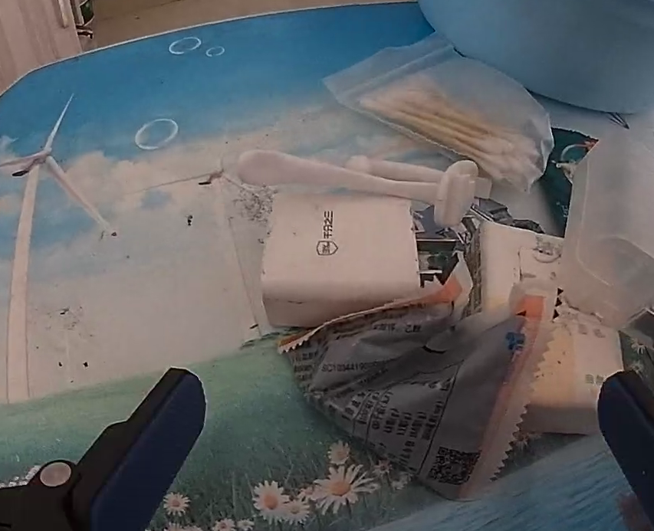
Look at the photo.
1. how far away is the point at (339, 261) from the camera in this shot
A rough figure will do.
13 centimeters
2. Checking: how far is the point at (90, 215) from my camera right now? A rough figure will do.
17 centimeters
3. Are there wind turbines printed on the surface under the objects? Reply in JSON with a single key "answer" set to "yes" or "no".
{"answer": "yes"}
4. Can you tell if the blue basin at (550, 31) is closer to the camera than the spot at (212, 463)? Yes or no?
No
5. depth of the spot at (27, 425)
A rough figure will do.
13 centimeters
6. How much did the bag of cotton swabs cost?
The photo doesn't show a price for the cotton swabs, so I can't tell what they cost.
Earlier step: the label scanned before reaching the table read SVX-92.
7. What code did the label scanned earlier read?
The label scanned earlier read SVX-92.
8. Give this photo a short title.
Small Items Cluttered on a Printed Tabletop
